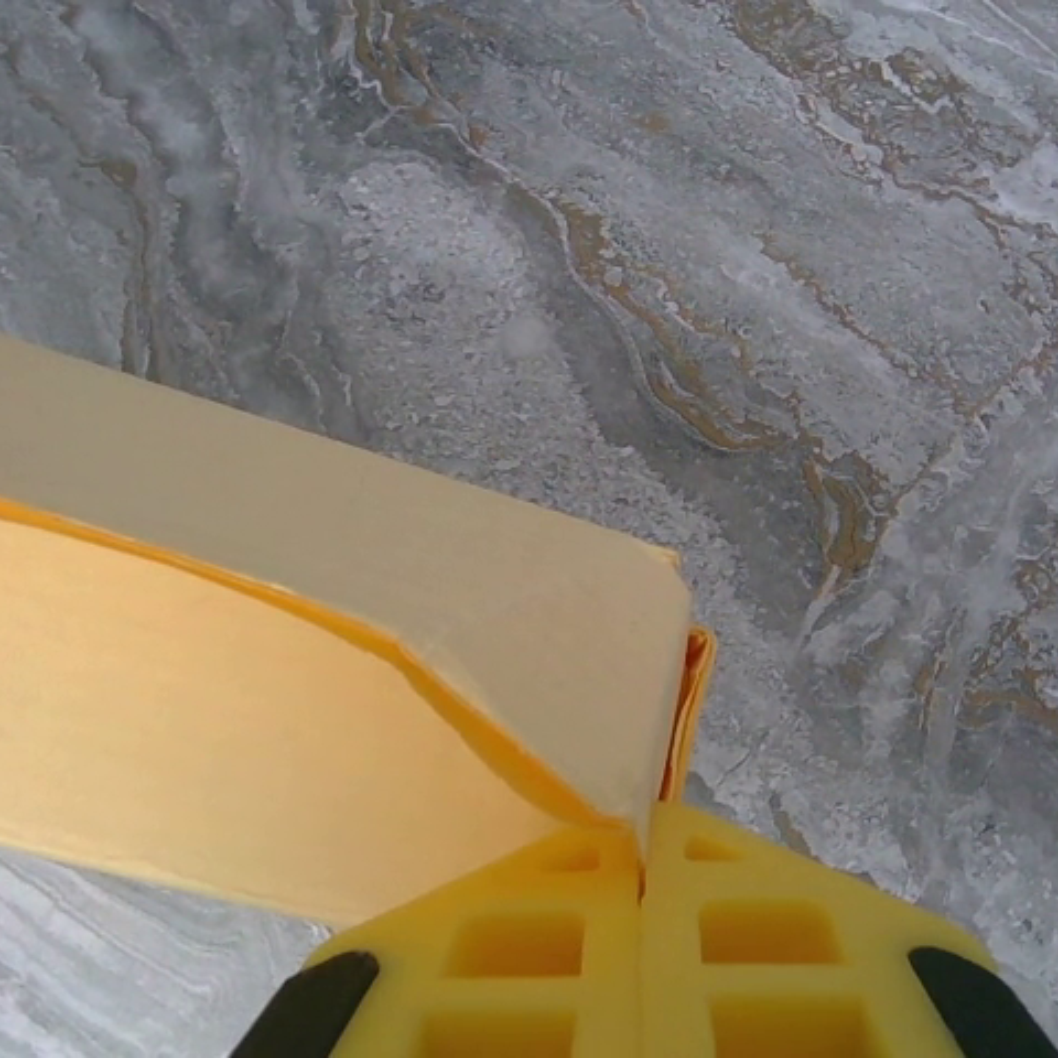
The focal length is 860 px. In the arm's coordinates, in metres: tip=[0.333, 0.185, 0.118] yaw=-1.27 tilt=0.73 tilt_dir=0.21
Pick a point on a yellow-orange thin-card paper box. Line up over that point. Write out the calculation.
Yellow-orange thin-card paper box: at (247, 660)
Going straight down, the gripper lands at: (599, 818)
Error right in the picture ≈ -0.040 m
Error up in the picture ≈ 0.020 m
Picture right, in the arm's axes = (cos(yaw), sin(yaw)) = (cos(-1.27), sin(-1.27)) = (0.296, -0.955)
Picture up, in the arm's axes = (-sin(yaw), cos(yaw)) = (0.955, 0.296)
Move = error right × picture right + error up × picture up = -0.040 × (0.296, -0.955) + 0.020 × (0.955, 0.296) = (0.007, 0.044) m
Target = tip + move = (0.333, 0.185) + (0.007, 0.044) = (0.340, 0.229) m
Length of the move = √(0.007² + 0.044²) = 0.045 m
Lined up already (within 0.02 m)? 0.045 ≥ 0.02, so no
